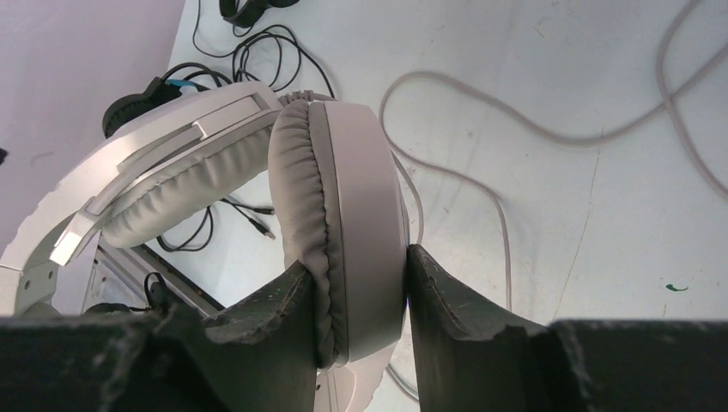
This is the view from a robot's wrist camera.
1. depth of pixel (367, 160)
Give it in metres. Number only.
0.121
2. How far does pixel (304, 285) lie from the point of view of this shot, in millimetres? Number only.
100
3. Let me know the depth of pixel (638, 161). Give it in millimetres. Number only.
290
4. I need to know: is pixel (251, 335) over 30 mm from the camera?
yes
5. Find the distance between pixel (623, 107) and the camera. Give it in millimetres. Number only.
297
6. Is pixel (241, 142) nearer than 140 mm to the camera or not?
no
